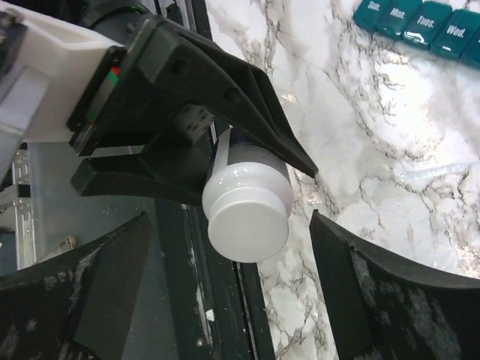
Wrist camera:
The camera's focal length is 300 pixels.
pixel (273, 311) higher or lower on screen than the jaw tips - Lower
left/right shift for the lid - Right by 9 mm
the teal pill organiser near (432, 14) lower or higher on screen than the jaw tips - Higher
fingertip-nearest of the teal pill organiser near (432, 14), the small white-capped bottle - The small white-capped bottle
